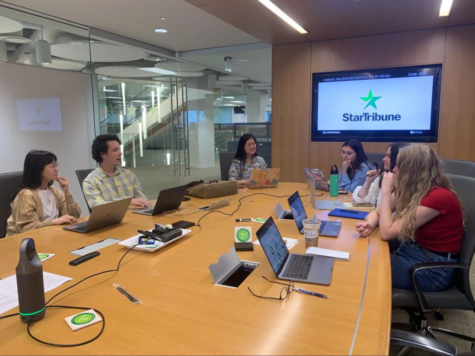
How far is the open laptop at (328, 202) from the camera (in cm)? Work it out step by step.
Edges: (308, 178), (344, 208)
Physical size ~ 37.4 cm
Size in pixels = sqrt((344 - 308)**2 + (208 - 178)**2) = 47 px
Focal length ~ 350 px
Depth = focal length * physical size / size in pixels = 350 * 37.4 / 47 = 278.5 cm
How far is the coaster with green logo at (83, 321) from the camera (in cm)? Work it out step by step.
Edges: (68, 325), (98, 314)
Physical size ~ 10.8 cm
Size in pixels = sqrt((98 - 68)**2 + (325 - 314)**2) = 32 px
Depth = focal length * physical size / size in pixels = 350 * 10.8 / 32 = 118.1 cm
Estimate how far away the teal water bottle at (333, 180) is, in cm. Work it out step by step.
Edges: (334, 164), (333, 196)
Physical size ~ 29.7 cm
Size in pixels = sqrt((334 - 333)**2 + (196 - 164)**2) = 32 px
Depth = focal length * physical size / size in pixels = 350 * 29.7 / 32 = 324.8 cm
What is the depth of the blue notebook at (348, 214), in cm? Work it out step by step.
Edges: (329, 211), (366, 216)
Physical size ~ 26.6 cm
Size in pixels = sqrt((366 - 329)**2 + (216 - 211)**2) = 37 px
Depth = focal length * physical size / size in pixels = 350 * 26.6 / 37 = 251.6 cm
